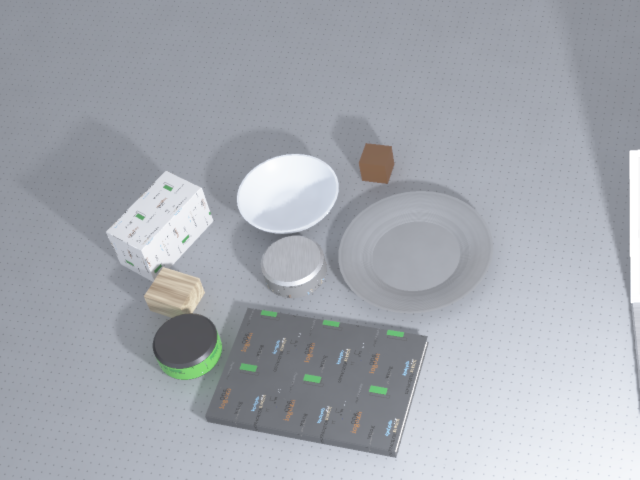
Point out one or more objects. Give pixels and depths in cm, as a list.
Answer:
- block (174, 293): 158.0 cm
- plate (415, 252): 159.7 cm

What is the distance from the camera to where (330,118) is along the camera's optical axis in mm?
1785

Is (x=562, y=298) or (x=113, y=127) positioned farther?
(x=113, y=127)

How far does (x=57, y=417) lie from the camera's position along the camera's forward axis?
5.003 feet

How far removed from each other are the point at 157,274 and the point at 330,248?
23.9 cm

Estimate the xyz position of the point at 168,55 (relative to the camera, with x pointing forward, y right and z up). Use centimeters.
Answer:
(193.1, -24.4, 29.8)

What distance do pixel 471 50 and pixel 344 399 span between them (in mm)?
642

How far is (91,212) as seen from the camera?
174.0 centimetres

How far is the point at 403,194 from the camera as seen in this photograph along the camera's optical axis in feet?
5.405

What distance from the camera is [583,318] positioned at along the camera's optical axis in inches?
58.88

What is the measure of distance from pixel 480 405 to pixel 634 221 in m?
0.291

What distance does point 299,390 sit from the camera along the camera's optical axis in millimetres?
1476

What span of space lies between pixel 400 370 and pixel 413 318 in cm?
9.0

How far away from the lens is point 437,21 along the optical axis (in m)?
1.882

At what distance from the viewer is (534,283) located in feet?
5.054

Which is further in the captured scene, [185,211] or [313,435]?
[185,211]

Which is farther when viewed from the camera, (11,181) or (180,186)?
(11,181)

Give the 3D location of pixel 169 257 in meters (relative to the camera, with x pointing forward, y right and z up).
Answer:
(1.640, -0.206, -0.024)
